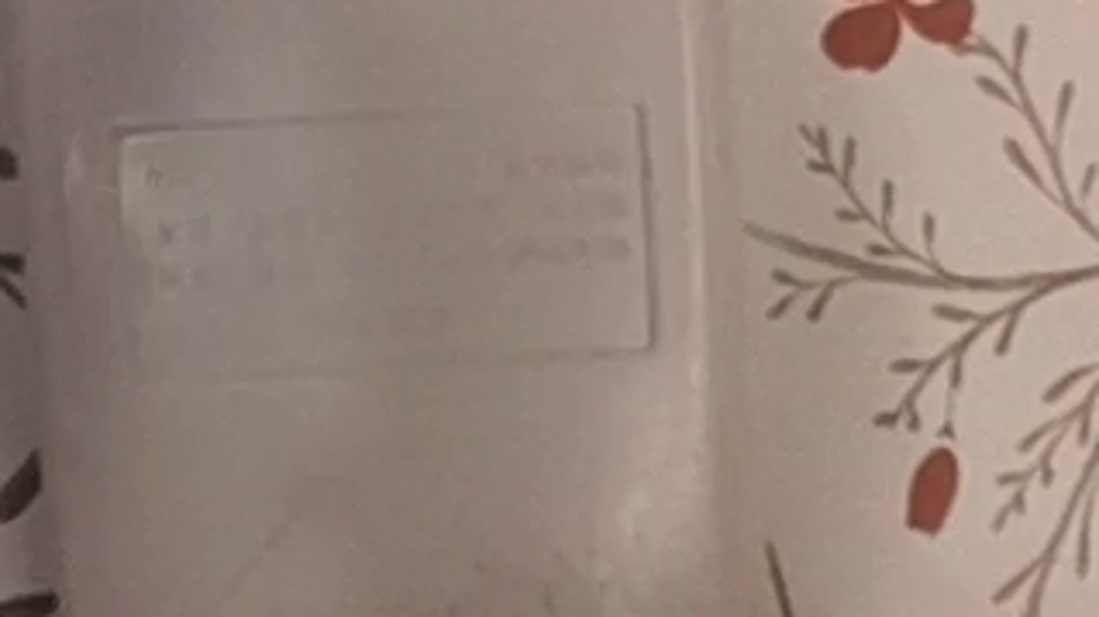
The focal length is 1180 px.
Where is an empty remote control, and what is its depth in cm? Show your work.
Location: (380, 408)
Edges: (45, 317), (720, 283)
Span in pixels = sqrt((720 - 45)^2 + (317 - 283)^2) = 676 px
True span ≈ 4.9 cm
Distance = focal length * true span / span in pixels = 1180 * 4.9 / 676 = 8.6 cm
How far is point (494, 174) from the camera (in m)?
0.08
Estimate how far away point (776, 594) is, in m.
0.10
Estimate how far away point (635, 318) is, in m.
0.08
